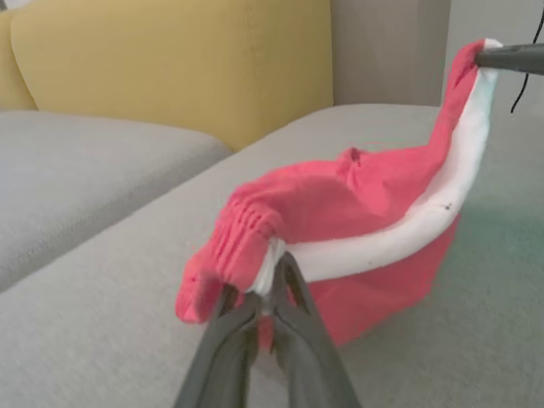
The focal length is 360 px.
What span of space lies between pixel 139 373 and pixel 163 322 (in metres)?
0.040

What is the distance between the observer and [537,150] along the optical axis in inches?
16.36

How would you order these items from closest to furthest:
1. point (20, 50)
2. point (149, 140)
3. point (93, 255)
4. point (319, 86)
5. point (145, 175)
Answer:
1. point (93, 255)
2. point (145, 175)
3. point (149, 140)
4. point (319, 86)
5. point (20, 50)

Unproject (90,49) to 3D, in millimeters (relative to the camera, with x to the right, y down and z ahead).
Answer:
(-479, -406, 958)

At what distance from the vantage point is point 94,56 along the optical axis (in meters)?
0.959

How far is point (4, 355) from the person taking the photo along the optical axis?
0.775 ft

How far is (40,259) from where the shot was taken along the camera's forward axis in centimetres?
46.8

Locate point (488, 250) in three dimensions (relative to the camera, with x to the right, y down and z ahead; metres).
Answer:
(0.169, 0.037, 0.276)

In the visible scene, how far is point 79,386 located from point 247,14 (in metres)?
0.643

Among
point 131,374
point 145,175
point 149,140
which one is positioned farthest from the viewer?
point 149,140

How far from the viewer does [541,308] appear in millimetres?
231

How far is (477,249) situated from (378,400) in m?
0.156

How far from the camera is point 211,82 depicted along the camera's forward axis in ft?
2.439

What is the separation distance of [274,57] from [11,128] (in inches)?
30.65

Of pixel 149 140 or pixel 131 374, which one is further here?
pixel 149 140

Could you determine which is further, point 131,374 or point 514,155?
point 514,155

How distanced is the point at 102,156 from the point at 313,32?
1.643 ft

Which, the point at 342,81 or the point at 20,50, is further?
the point at 20,50

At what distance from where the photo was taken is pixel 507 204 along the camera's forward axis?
12.90 inches

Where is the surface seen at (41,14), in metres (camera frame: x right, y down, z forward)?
(-0.685, -0.567, 1.076)

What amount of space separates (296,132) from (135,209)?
287 mm

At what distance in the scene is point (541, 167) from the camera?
38.2 centimetres

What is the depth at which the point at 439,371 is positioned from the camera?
19.5cm
